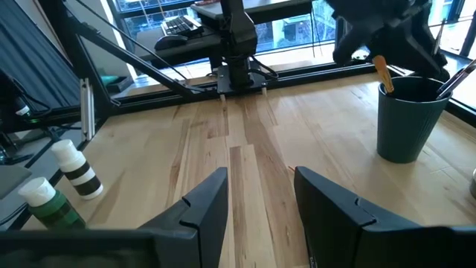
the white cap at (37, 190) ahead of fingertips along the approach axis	13 cm
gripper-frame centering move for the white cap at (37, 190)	left 24 cm / down 10 cm
